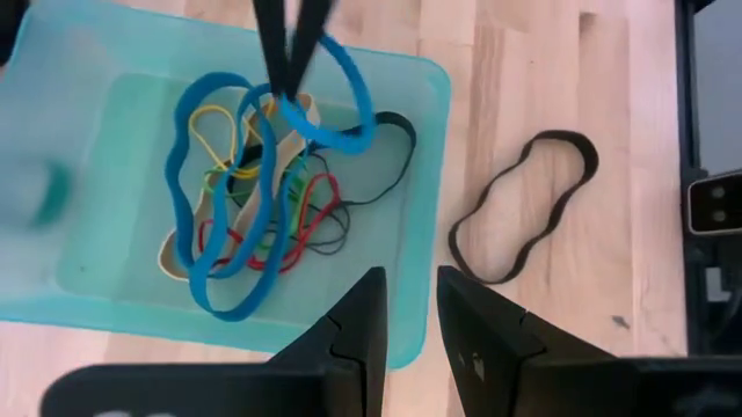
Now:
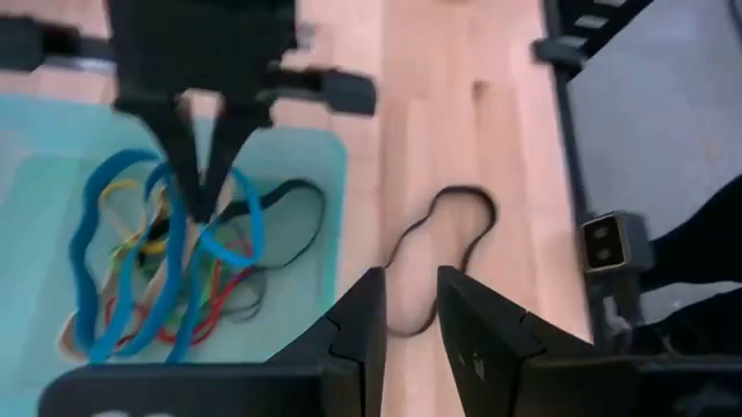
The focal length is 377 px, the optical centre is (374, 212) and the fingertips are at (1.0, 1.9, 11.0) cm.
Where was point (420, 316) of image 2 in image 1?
[505, 264]
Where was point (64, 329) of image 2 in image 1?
[163, 246]
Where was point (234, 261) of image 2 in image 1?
[320, 194]
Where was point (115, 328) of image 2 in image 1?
[211, 250]
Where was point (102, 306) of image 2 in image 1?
[196, 229]
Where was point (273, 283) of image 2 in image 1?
[357, 219]
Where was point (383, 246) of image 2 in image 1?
[470, 190]
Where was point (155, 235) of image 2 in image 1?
[246, 162]
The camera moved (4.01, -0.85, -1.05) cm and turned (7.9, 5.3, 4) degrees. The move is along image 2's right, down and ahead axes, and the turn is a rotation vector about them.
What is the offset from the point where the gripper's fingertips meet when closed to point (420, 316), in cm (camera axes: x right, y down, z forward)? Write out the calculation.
Same point in image 1: (505, 264)
Lens distortion: small
Without the rotation = (505, 264) rotated by (-7.9, -5.3, -4) degrees = (475, 308)
Disparity in x = 475 − 420 = 55 px
Pixels from centre = 475 − 374 = 101 px
Depth = (focal length × move right − pixels from centre × move ahead) / disparity = (377 × 4.01 − 101 × (-1.05)) / 55 = (1511.77 − (-106.05)) / 55 = 1617.82 / 55 = 29.4 cm
Right of the camera = (x − centre x) × depth / focal length = (420 − 374) × 29.4 / 377 = 3.6 cm
Down from the camera = (y − centre y) × depth / focal length = (316 − 212) × 29.4 / 377 = 8.1 cm
From the fingertips = (right, down, depth) − fingertips = (3.6, 8.1, 29.4) − (1.0, 1.9, 11.0) = (2.6, 6.2, 18.4) cm
Would the fingertips close on that exact spot? no
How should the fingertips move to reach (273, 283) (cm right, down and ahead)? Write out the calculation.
Same point in image 1: (357, 219)
Lens distortion: small
Without the rotation = (357, 219) rotated by (-7.9, -5.3, -4) degrees = (324, 274)
Disparity in x = 324 − 273 = 51 px
Pixels from centre = 324 − 374 = -50 px
Depth = (focal length × move right − pixels from centre × move ahead) / disparity = (377 × 4.01 − (-50) × (-1.05)) / 51 = (1511.77 − 52.5) / 51 = 1459.27 / 51 = 28.6 cm
Right of the camera = (x − centre x) × depth / focal length = (273 − 374) × 28.6 / 377 = -7.7 cm
Down from the camera = (y − centre y) × depth / focal length = (283 − 212) × 28.6 / 377 = 5.4 cm
From the fingertips = (right, down, depth) − fingertips = (-7.7, 5.4, 28.6) − (1.0, 1.9, 11.0) = (-8.7, 3.5, 17.6) cm
Would the fingertips close on that exact spot? no
